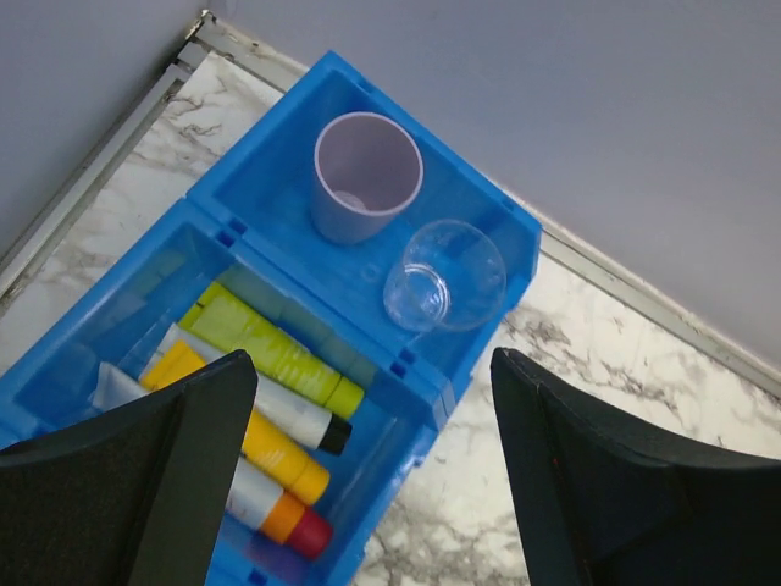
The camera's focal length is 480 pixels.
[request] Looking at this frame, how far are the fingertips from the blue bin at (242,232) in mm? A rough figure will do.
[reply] ~181 mm.
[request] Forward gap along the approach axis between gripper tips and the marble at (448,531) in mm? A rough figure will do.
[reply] ~26 mm.
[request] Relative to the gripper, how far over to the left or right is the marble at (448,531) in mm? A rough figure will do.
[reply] Right by 53 mm.
